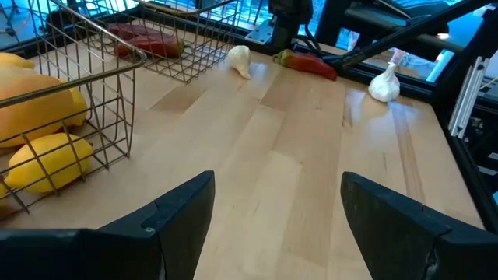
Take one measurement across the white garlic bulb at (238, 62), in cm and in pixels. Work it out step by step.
True size: about 4.1 cm
Edges: (229, 62), (250, 62)
Size in the image = 250 - 229 = 21 px
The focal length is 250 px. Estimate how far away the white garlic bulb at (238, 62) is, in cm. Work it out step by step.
Depth = focal length * true size / size in the image = 250 * 4.1 / 21 = 48.8 cm
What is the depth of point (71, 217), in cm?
24.0
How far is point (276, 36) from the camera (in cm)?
58.4
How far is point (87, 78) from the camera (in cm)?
19.6
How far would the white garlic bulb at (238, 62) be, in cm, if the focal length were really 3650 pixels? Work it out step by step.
Depth = focal length * true size / size in the image = 3650 * 4.1 / 21 = 712.6 cm
